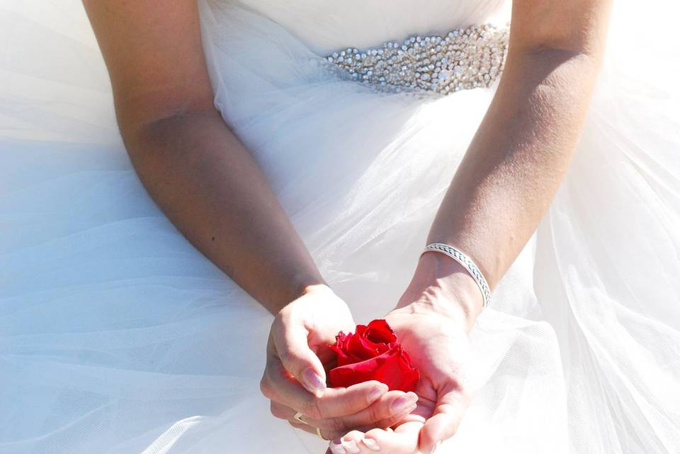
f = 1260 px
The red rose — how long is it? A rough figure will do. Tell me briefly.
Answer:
In the real world, the longest dimension of the red rose is about 60 millimetres.
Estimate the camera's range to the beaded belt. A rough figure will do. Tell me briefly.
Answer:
In this image, the depth of the beaded belt is roughly 1128 millimetres.
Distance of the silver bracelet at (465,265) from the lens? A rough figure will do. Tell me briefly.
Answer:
Looking through the camera, the silver bracelet at (465,265) is about 943 millimetres away.
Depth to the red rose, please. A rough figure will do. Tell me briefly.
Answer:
Measured from the camera, the red rose is 823 millimetres away.
